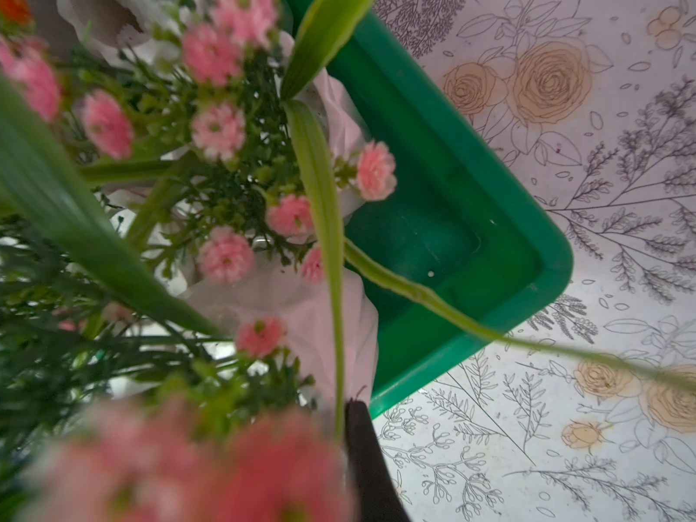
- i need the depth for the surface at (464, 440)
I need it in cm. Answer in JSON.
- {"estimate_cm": 21.2}
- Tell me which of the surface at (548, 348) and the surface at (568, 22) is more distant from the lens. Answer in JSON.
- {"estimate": "surface at (548, 348)"}
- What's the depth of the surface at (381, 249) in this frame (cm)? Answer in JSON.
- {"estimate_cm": 19.7}
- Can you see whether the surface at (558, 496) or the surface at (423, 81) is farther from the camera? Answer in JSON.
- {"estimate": "surface at (558, 496)"}
